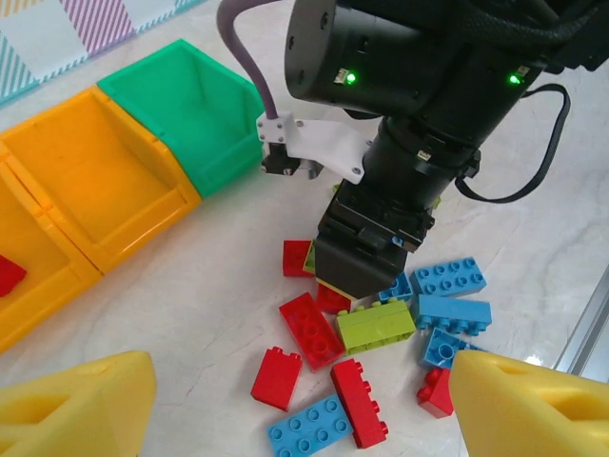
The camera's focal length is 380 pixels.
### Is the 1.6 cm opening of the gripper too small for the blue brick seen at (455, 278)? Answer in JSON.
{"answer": true}

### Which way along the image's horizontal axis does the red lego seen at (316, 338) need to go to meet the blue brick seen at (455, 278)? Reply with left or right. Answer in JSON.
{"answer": "right"}

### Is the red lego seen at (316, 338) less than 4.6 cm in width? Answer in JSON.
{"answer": true}

